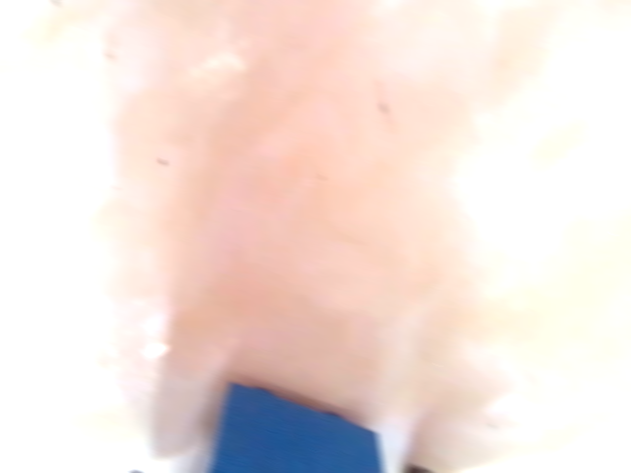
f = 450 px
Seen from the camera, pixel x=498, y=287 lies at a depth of 86 millimetres.
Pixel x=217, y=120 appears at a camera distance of 74 millimetres.
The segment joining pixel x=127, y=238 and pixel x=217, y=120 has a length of 27 millimetres.
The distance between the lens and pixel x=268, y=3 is 67 millimetres.
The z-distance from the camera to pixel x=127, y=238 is 81 millimetres.
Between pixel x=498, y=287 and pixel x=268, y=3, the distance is 61 millimetres.
